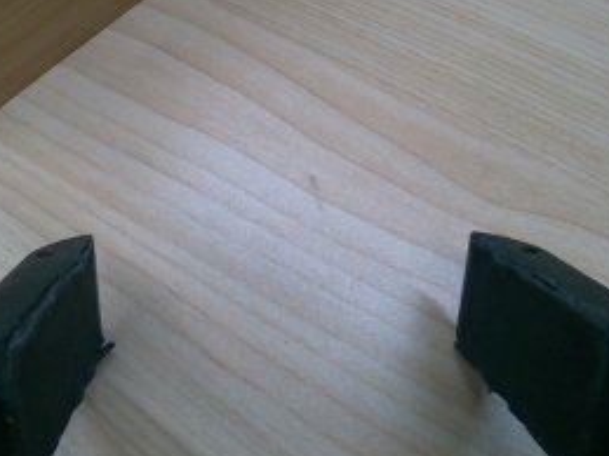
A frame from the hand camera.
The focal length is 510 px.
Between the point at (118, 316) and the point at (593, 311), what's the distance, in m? ~0.081 m
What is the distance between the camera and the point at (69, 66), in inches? ~5.2 in
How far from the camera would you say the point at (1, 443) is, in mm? ~57 mm
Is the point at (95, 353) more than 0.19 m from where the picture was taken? no
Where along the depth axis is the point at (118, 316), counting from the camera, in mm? ~102 mm
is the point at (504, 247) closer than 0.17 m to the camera yes
